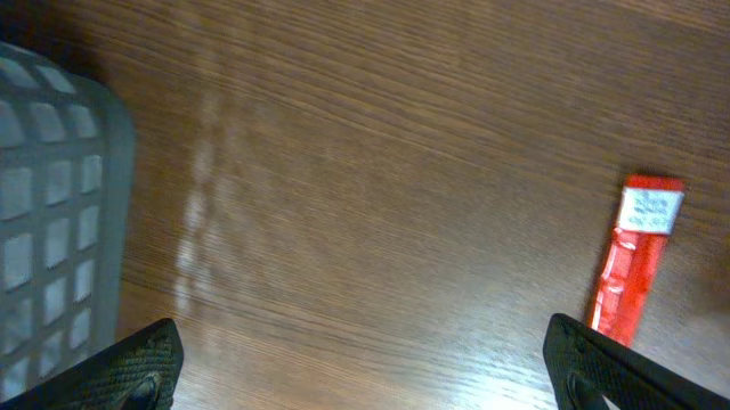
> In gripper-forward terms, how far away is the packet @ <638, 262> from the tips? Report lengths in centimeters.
12.4 centimeters
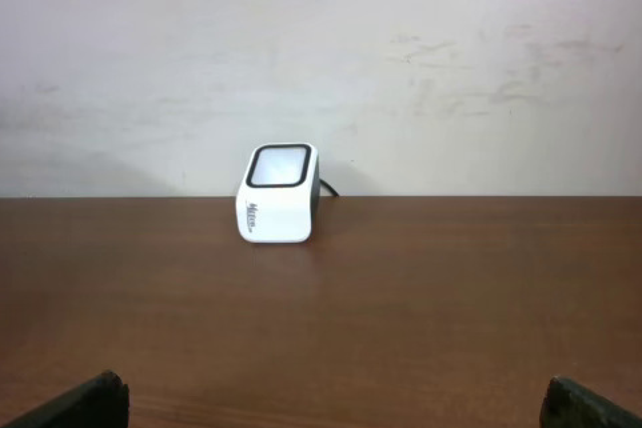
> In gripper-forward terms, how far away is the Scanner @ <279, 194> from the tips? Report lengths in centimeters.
40.8 centimeters
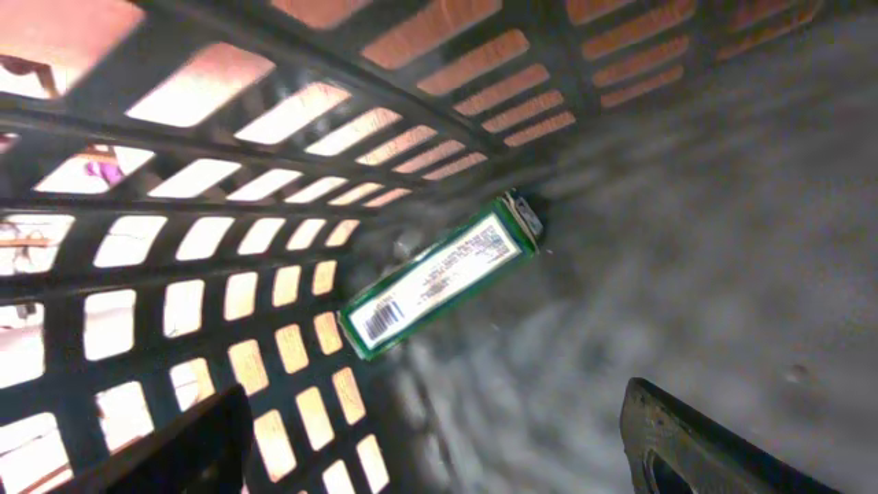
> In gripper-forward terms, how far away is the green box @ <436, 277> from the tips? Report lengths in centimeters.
8.5 centimeters
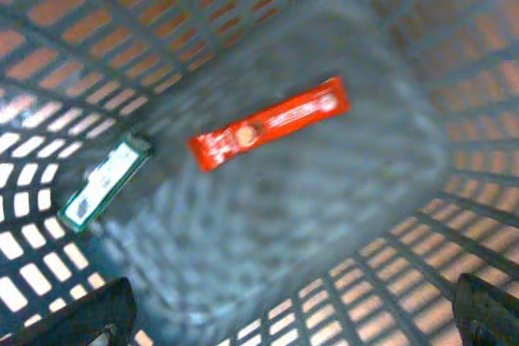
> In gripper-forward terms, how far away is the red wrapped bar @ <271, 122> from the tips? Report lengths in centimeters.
23.2 centimeters
